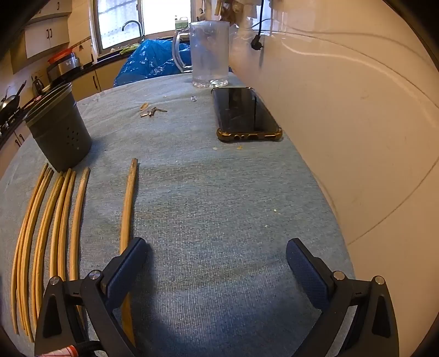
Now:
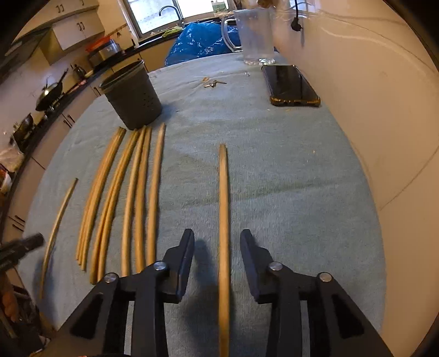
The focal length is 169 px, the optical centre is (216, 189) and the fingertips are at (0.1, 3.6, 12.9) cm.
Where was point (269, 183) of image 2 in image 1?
[212, 266]
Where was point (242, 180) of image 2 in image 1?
[175, 263]
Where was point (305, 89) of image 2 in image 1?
[260, 116]
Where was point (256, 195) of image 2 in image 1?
[195, 285]
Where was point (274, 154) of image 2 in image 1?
[219, 219]
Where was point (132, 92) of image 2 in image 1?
[58, 124]
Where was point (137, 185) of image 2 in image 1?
[58, 256]
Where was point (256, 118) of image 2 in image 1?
[198, 162]
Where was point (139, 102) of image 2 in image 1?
[63, 138]
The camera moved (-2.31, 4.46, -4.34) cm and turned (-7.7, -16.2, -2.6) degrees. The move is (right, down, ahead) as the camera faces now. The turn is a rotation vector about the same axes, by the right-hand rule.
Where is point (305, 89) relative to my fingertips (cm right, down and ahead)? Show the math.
Same point in image 1: (260, 116)
Lens distortion: too large to triangulate
Depth by eye ≈ 20.9 cm
Right of the camera ≈ 14.4 cm
Down from the camera ≈ -16.3 cm
Offset = (right, down, depth) − fingertips = (14.4, -16.3, 20.9) − (0.1, 3.6, 12.9) = (14.3, -19.9, 8.0) cm
Would closing now pinch that exact spot? no
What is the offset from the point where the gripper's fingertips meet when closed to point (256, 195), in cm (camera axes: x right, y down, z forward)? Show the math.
Same point in image 1: (195, 285)
Lens distortion: too large to triangulate
Depth by eye ≈ 14.7 cm
Right of the camera = (x − centre x) × depth ÷ focal length = (256 − 216) × 14.7 ÷ 169 = 3.5 cm
Down from the camera = (y − centre y) × depth ÷ focal length = (195 − 189) × 14.7 ÷ 169 = 0.5 cm
Offset = (right, down, depth) − fingertips = (3.5, 0.5, 14.7) − (0.1, 3.6, 12.9) = (3.4, -3.1, 1.8) cm
Would closing now pinch that exact spot? no
